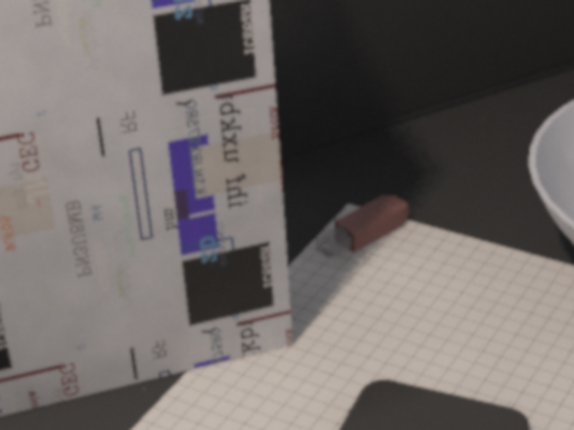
Operator: Camera distance of the plug seen at (363, 226)? Tell me briefly.
Robot: That's 72.5 centimeters.
Operator: The spot at (343, 305) nearer to the lens than the spot at (237, 20)? (Y/N)
Robot: N.
Operator: the depth at the spot at (242, 212)? Tell me briefly.
Robot: 62.0 centimeters.
Operator: Find the distance between the spot at (273, 374) and the camera. Tell me briefly.
Robot: That's 65.3 centimeters.
Operator: The spot at (469, 292) or the spot at (181, 131), which one's closer? Tell me briefly.
Robot: The spot at (181, 131), I think.
Operator: Estimate depth: the spot at (420, 411). Tell me briefly.
Robot: Maybe 61.4 centimeters.
